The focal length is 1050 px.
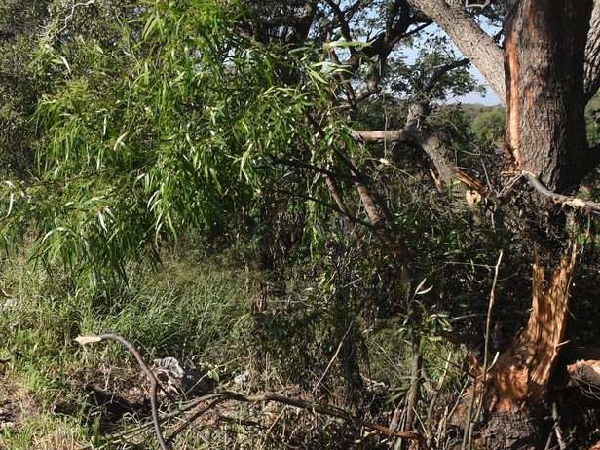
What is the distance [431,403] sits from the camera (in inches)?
228

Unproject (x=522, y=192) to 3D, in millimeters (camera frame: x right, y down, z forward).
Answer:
(1243, -176, 6067)

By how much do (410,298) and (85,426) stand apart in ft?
6.76

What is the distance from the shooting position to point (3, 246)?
10.3 metres

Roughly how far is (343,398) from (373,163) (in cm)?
129

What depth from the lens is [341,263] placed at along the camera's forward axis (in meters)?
5.69

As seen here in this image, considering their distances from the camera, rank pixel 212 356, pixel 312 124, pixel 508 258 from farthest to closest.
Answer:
1. pixel 212 356
2. pixel 508 258
3. pixel 312 124

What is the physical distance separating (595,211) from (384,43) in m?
6.24

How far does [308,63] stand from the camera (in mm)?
4975

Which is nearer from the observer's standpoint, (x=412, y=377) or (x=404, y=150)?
(x=412, y=377)

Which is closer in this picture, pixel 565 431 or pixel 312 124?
pixel 312 124

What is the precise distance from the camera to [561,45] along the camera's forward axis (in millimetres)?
6531

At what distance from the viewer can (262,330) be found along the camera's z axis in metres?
5.95

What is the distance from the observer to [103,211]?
15.7 feet

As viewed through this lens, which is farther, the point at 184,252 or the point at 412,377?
the point at 184,252

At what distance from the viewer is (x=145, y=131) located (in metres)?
5.09

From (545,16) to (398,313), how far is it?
2.09 meters

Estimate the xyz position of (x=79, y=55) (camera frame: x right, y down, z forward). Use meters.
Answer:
(-1.23, -0.94, 5.82)

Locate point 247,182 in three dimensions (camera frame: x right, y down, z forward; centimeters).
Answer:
(-24, -19, 486)

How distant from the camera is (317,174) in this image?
5.31 metres

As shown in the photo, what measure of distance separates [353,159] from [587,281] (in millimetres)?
1523

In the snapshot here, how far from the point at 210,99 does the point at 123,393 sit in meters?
2.61

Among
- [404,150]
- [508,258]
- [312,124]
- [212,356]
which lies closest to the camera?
[312,124]
